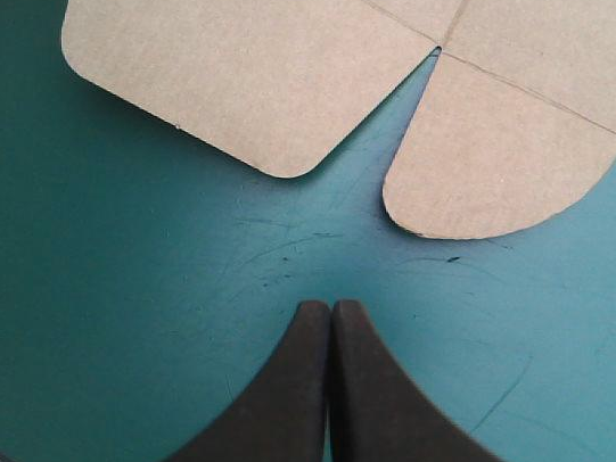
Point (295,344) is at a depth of 99 mm.
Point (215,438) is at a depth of 72 mm.
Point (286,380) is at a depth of 88 mm.
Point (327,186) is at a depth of 239 mm.
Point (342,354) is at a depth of 97 mm.
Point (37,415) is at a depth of 258 mm.
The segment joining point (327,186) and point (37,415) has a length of 162 mm.
